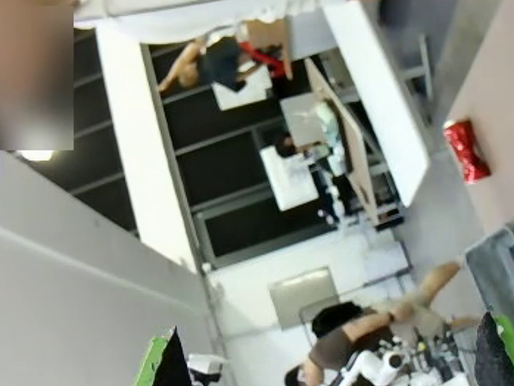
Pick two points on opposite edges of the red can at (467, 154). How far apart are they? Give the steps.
Actual span: about 11.7 cm
Edge pixels: (454, 121), (477, 178)
Apparent span = sqrt((477 - 454)^2 + (178 - 121)^2) = 61 px
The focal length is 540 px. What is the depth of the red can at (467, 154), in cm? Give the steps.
Depth = focal length * actual span / apparent span = 540 * 11.7 / 61 = 103.6 cm
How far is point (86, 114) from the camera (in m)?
5.154
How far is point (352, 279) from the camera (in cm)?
564.0
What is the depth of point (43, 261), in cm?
265.9
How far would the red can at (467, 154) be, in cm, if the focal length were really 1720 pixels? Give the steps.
Depth = focal length * actual span / apparent span = 1720 * 11.7 / 61 = 329.9 cm
